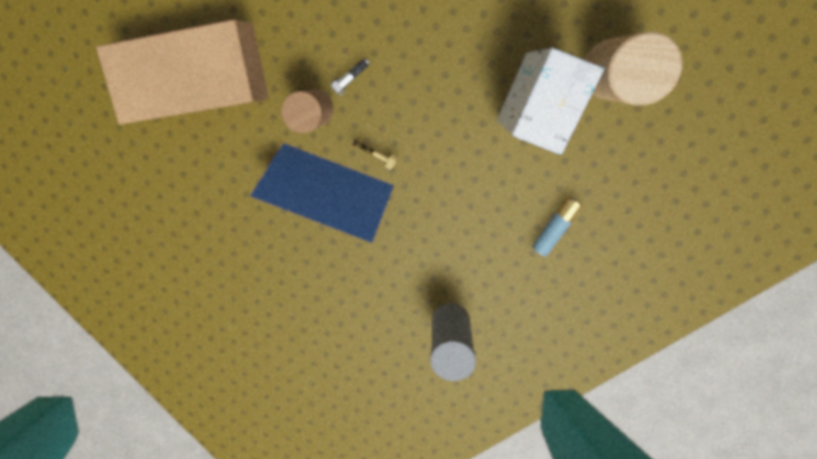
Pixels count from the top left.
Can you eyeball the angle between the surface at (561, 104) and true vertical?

90°.

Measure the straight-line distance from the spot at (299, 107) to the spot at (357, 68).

6.1 cm.

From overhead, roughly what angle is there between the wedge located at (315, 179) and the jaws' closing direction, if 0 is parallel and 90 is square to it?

20°.

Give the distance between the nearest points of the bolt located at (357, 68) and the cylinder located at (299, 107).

0.8 cm.

